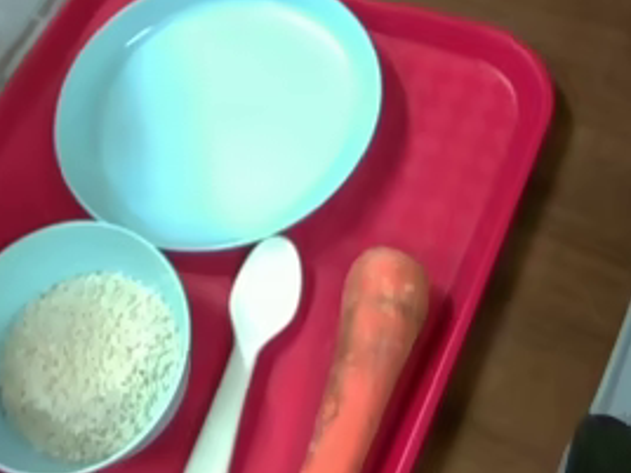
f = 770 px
**Question:** Point to a carrot.
**Answer:** (354, 396)

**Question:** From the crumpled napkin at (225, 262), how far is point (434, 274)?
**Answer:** I don't see the crumpled napkin anywhere in the frame.

**Question:** Which is nearer to us in this shot, point (227, 158) or point (455, 420)?
**Answer:** Point (455, 420).

**Question:** For this image, determine the depth of point (130, 417).
**Answer:** About 0.357 m.

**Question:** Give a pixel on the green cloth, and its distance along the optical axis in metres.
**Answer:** There isn't a green cloth in this view.

